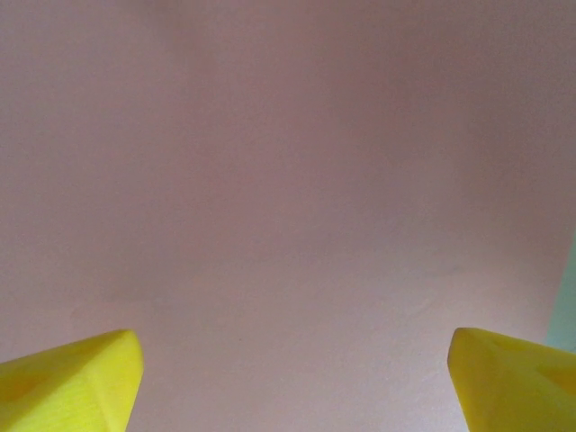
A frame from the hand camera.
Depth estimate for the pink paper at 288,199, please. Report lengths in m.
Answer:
0.101 meters.
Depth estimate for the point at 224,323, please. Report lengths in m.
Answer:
0.113 meters.
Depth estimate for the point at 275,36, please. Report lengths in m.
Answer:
0.087 meters.
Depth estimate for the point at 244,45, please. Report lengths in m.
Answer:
0.087 meters.
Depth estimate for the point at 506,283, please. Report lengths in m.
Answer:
0.114 meters.
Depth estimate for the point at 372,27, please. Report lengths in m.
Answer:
0.087 meters.
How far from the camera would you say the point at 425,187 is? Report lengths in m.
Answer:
0.102 meters.
